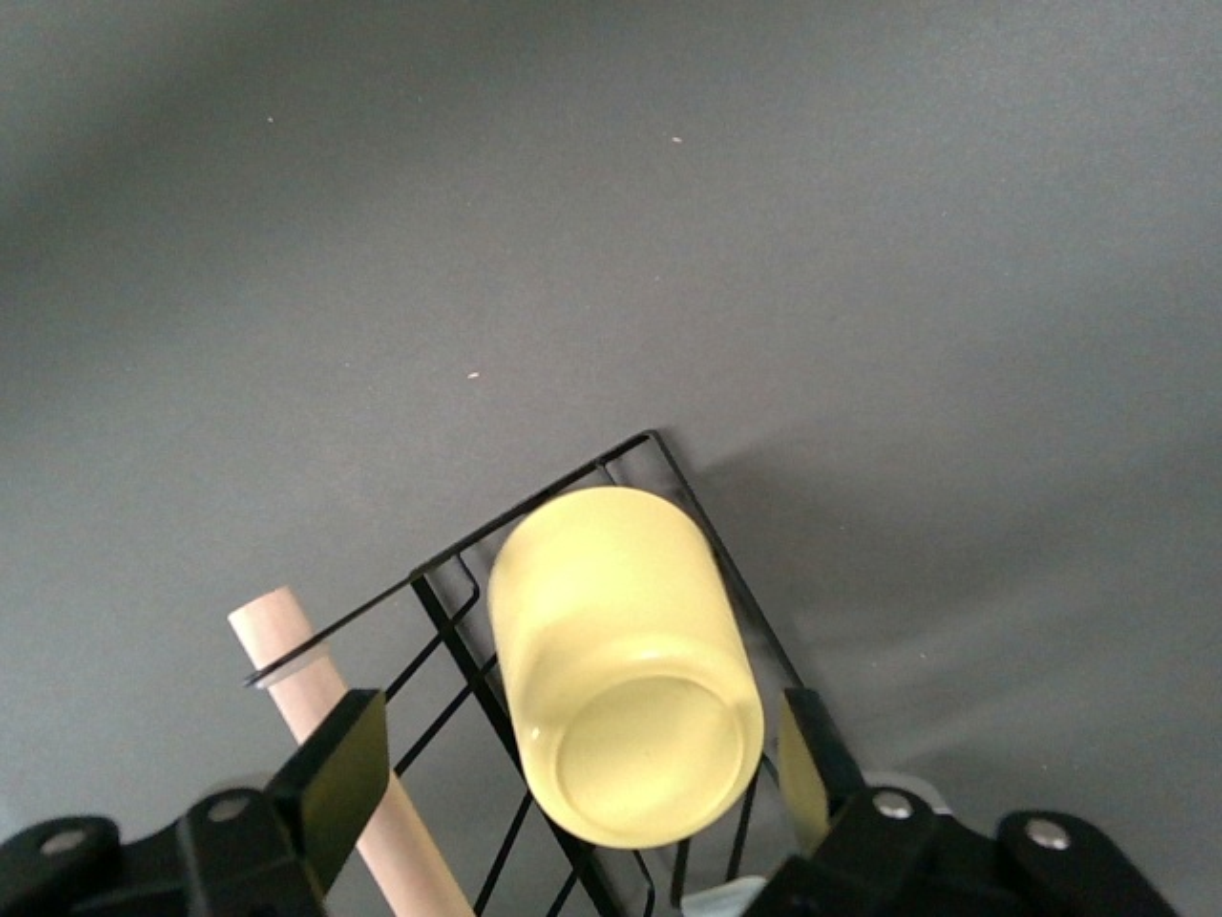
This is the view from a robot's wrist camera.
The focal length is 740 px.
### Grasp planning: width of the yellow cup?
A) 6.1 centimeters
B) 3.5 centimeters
A) 6.1 centimeters

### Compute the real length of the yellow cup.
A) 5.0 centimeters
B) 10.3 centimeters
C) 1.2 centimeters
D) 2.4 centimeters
B) 10.3 centimeters

